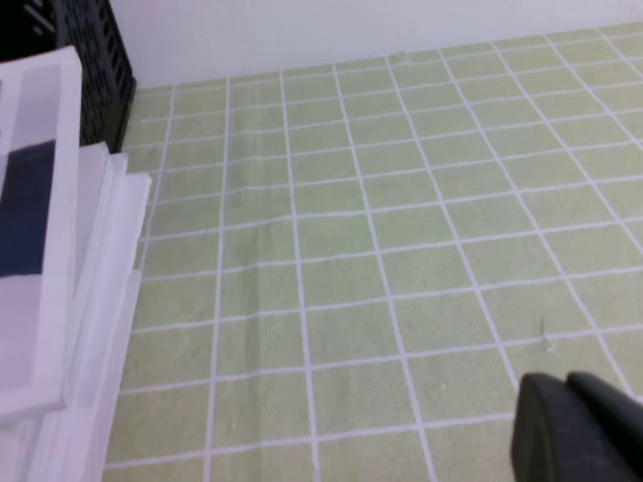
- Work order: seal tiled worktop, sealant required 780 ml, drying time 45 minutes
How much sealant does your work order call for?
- 780 ml
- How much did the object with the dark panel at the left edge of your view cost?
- I can't tell its price from the photo.
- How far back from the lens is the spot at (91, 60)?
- Maybe 41.7cm.
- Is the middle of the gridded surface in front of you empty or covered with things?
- The middle of the gridded surface is empty.
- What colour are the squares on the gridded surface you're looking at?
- Pale green
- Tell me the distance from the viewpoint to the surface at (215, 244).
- Roughly 37.2cm.
